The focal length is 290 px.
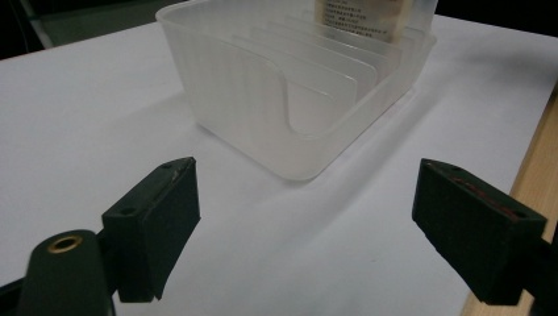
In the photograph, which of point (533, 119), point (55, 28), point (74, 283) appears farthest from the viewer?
point (55, 28)

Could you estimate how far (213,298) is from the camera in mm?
148

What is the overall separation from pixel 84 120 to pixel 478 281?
301 millimetres

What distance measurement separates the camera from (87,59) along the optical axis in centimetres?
34.6

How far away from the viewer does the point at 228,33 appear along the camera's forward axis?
0.243 m

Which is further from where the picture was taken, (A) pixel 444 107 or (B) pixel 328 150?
(A) pixel 444 107

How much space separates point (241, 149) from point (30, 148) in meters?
0.172

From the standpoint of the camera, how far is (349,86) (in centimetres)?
21.8

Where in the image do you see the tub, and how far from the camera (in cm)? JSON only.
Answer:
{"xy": [263, 99], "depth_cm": 16.7}

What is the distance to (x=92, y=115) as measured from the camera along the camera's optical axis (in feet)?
0.865

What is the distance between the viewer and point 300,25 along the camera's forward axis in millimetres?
299

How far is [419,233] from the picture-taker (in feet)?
0.588

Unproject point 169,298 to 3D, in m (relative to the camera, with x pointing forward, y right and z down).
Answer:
(0.148, -0.057, 0.073)

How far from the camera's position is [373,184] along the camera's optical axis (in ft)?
0.682

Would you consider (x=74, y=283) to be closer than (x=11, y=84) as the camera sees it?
Yes

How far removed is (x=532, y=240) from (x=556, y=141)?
277 millimetres

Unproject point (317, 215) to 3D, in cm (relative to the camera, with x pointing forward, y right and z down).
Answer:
(18.8, 2.5, 3.7)

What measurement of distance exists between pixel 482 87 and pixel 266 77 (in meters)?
0.289
